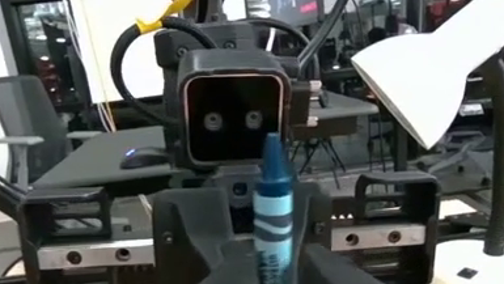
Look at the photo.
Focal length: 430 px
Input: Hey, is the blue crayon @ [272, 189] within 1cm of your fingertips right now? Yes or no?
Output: No
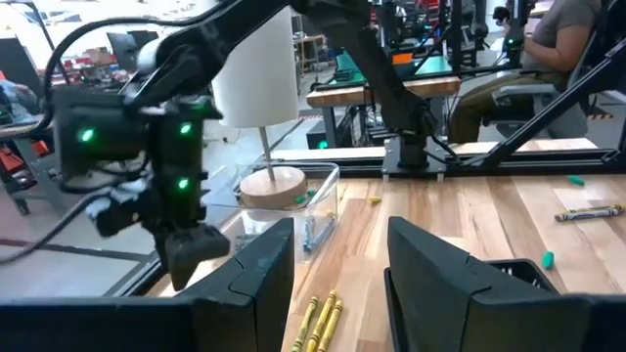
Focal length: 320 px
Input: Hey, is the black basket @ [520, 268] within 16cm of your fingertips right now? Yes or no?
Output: No
